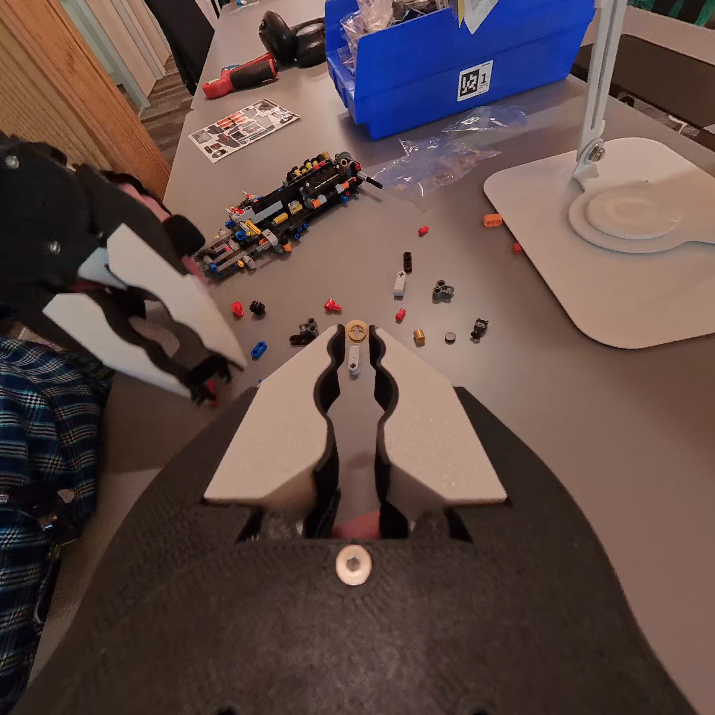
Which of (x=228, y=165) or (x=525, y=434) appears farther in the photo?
(x=228, y=165)

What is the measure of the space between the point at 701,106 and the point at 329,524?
53.5cm

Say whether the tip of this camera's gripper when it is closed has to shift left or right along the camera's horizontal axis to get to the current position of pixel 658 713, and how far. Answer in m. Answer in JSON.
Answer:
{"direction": "right", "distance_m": 0.038}

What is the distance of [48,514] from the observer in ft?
0.622

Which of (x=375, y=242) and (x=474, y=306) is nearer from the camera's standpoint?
(x=474, y=306)

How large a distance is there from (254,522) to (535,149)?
16.96 inches

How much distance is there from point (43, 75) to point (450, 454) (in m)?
0.800

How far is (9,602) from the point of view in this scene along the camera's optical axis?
168 millimetres

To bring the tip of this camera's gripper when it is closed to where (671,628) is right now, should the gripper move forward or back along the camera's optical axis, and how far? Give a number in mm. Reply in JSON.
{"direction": "back", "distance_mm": 20}

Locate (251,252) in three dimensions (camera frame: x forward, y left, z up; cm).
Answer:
(31.7, 11.2, 11.1)

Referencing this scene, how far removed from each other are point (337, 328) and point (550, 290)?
195 millimetres

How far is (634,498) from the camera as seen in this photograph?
0.158 metres

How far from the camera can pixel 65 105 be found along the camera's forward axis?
0.502m

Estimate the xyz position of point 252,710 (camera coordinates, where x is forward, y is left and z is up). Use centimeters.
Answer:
(3.6, 1.3, -4.3)

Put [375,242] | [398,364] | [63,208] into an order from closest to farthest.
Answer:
[398,364] → [63,208] → [375,242]

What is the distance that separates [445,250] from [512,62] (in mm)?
289

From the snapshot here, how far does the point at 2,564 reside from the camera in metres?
0.168

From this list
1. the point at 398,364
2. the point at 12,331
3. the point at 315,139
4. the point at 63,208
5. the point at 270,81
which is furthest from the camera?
the point at 270,81

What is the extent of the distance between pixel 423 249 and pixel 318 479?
26.0 cm

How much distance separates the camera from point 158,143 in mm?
2669

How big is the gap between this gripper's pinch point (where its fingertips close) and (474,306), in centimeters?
13.0

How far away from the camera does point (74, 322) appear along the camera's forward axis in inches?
6.78

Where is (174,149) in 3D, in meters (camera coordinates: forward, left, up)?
(2.521, 1.541, 1.748)

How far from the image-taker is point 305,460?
0.071m

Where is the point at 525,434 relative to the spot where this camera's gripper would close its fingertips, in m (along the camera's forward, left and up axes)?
(0.032, -0.102, -0.062)

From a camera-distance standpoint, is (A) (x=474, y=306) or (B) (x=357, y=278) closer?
(A) (x=474, y=306)

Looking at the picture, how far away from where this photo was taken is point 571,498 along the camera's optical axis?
0.210ft
